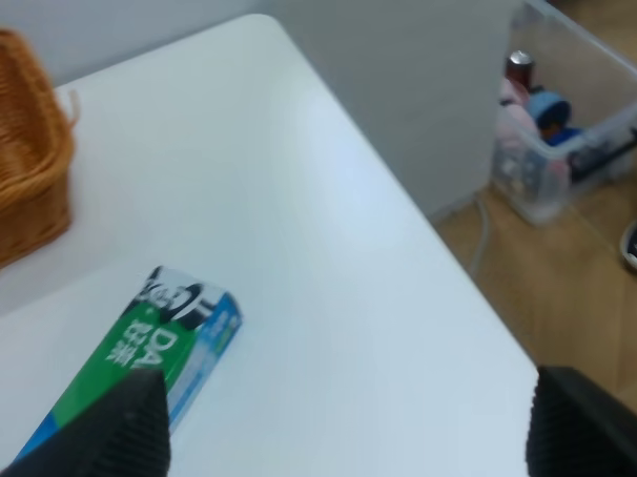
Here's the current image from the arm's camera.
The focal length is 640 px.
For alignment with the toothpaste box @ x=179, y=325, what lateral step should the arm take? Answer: Should be 3.9 inches to the left.
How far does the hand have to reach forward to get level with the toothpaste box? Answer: Approximately 10.9 inches.
